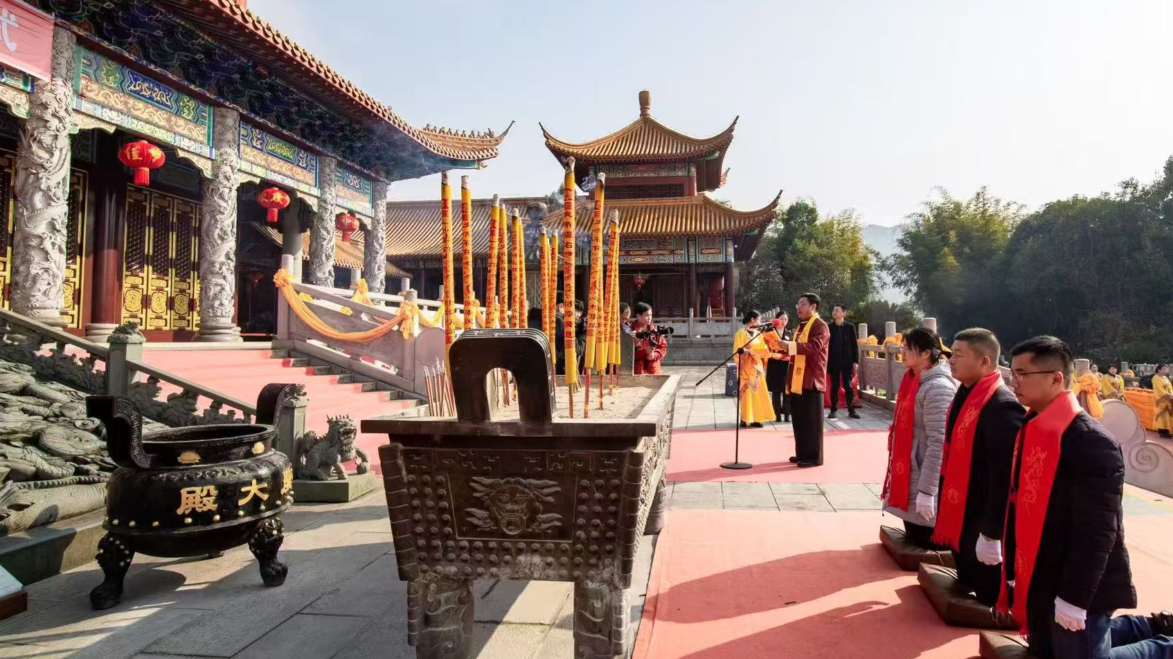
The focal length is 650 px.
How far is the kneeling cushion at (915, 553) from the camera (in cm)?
363.1
